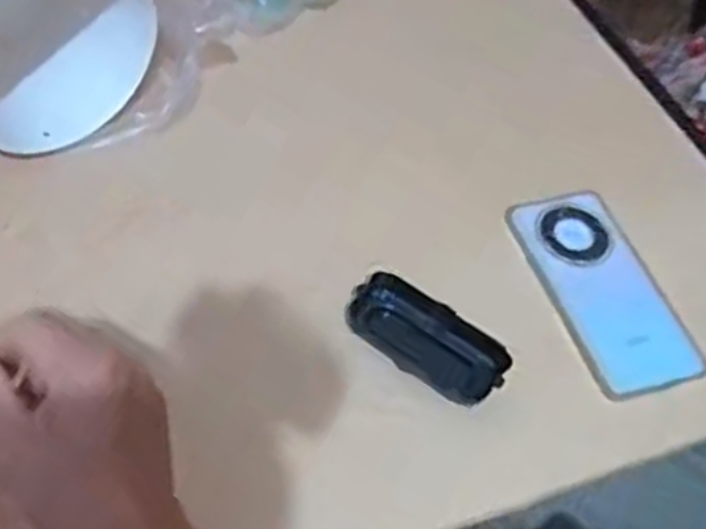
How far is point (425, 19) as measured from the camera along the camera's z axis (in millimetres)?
1064

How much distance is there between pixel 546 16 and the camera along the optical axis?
1092 millimetres

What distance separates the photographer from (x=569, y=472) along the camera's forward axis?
58.4 centimetres

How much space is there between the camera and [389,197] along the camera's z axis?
1.119 m

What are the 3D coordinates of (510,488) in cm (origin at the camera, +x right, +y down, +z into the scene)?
(9.7, 14.6, 57.3)

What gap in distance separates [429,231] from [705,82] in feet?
1.166

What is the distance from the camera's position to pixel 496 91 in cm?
111.4

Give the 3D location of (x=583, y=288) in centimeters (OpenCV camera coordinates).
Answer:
(16.5, 1.8, 66.5)

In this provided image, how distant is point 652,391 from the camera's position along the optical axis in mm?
622

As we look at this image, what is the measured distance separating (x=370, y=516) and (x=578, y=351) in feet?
0.662

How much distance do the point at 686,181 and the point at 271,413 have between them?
40.8 centimetres

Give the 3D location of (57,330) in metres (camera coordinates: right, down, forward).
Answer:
(-0.130, 0.029, 0.352)

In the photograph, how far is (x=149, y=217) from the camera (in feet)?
2.243

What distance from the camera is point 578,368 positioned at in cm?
63.4

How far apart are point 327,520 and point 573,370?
21.4 cm

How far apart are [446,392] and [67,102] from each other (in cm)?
37.0

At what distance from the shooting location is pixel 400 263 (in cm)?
112.6

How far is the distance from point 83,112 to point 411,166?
54.6cm
